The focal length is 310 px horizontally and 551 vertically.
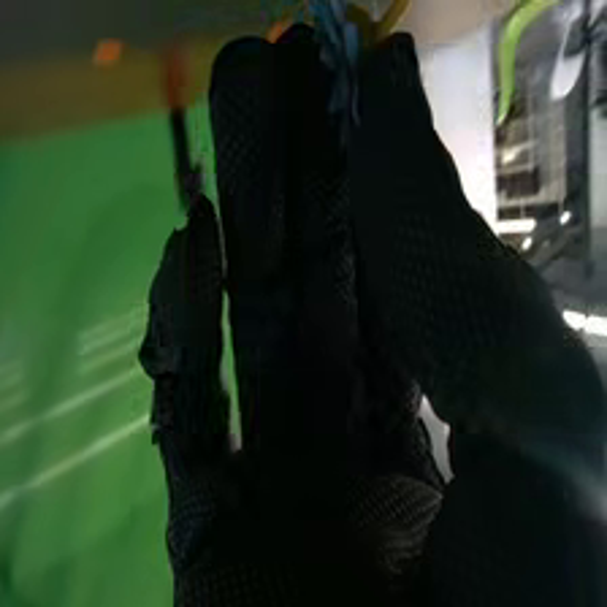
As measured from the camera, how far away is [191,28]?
25.4cm

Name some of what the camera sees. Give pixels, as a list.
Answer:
- pale blue flower (337, 58)

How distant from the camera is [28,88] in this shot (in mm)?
237

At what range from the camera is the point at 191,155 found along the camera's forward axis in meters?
0.41

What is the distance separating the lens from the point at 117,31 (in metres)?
0.22

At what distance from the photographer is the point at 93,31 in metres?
0.22
